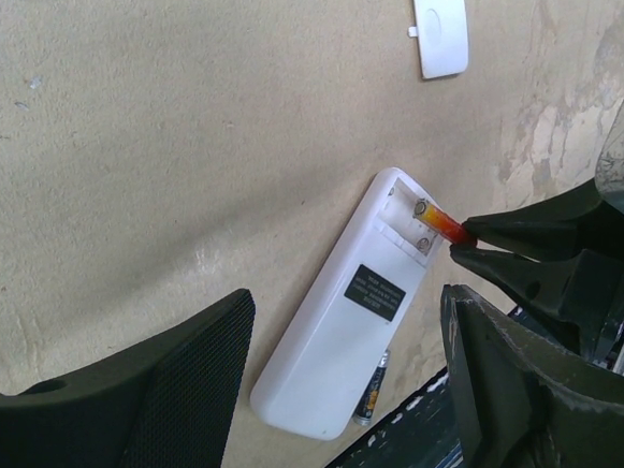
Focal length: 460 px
Relative to the hand, does the red-orange battery at (429, 214) fall on the left or right? Reply in plain English.
=> The red-orange battery at (429, 214)? right.
gripper pushed 50 mm where it points... still short of the red-orange battery at (429, 214)? Write 1 for yes and 0 for no.
=> 1
Say whether the dark battery at (362, 417) is less than 200 mm from the pincer tips. Write 1 for yes and 0 for no.
=> 1
